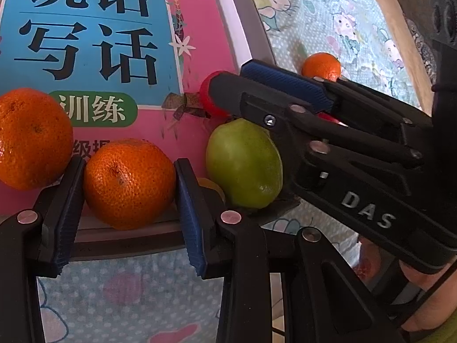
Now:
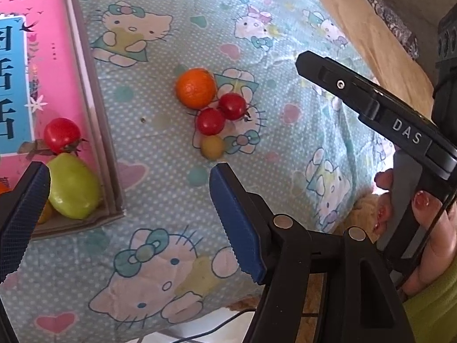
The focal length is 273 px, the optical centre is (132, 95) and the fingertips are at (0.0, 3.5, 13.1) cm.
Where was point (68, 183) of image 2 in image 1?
[265, 162]
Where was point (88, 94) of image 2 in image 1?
[242, 50]
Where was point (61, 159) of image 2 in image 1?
[244, 124]
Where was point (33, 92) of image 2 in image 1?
[178, 29]
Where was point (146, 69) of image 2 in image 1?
[280, 39]
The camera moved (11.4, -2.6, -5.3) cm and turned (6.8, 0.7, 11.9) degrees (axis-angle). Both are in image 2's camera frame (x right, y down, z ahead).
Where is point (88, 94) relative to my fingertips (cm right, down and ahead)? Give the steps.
Same point in image 1: (242, 50)
Lens distortion: small
Corrected for the turn = (242, 50) rotated by (-6.8, -0.7, -11.9) degrees = (228, 62)
Shift in x = 228 - 88 = 140 px
Pixels from centre = 228 - 132 = 96 px
Depth = (focal length × move right - pixels from centre × move ahead) / shift = (273 × 11.4 - 96 × (-5.3)) / 140 = (3112.2 - (-508.8)) / 140 = 3621 / 140 = 25.9 cm
Right of the camera = (x - centre x) × depth / focal length = (88 - 132) × 25.9 / 273 = -4.2 cm
Down from the camera = (y - centre y) × depth / focal length = (94 - 95) × 25.9 / 273 = -0.1 cm
From the fingertips = (right, down, depth) - fingertips = (-4.2, -0.1, 25.9) - (0.0, 3.5, 13.1) = (-4.2, -3.6, 12.8) cm
Between the fingers? no
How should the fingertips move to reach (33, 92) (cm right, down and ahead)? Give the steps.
Same point in image 1: (178, 29)
Lens distortion: small
Corrected for the turn = (178, 29) rotated by (-6.8, -0.7, -11.9) degrees = (163, 55)
Shift in x = 163 - 33 = 130 px
Pixels from centre = 163 - 132 = 31 px
Depth = (focal length × move right - pixels from centre × move ahead) / shift = (273 × 11.4 - 31 × (-5.3)) / 130 = (3112.2 - (-164.3)) / 130 = 3276.5 / 130 = 25.2 cm
Right of the camera ≈ -9.6 cm
Down from the camera ≈ -0.3 cm
From the fingertips = (right, down, depth) - fingertips = (-9.6, -0.3, 25.2) - (0.0, 3.5, 13.1) = (-9.6, -3.8, 12.1) cm
Between the fingers? no
